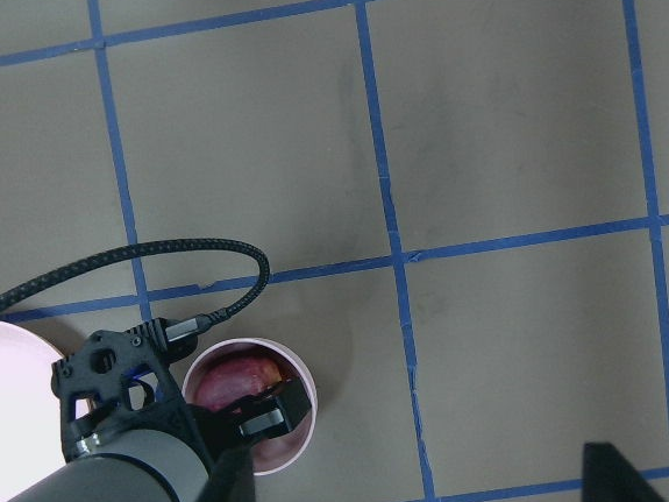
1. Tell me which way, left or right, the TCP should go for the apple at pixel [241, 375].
Should be left.
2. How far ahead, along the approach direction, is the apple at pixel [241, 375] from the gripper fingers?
Looks like 11.7 inches.
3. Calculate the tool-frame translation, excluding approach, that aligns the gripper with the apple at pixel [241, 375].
Move the gripper 5.1 inches to the left and 2.7 inches down.
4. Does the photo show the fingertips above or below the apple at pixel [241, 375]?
The fingertips appear below the apple at pixel [241, 375] in the photo.
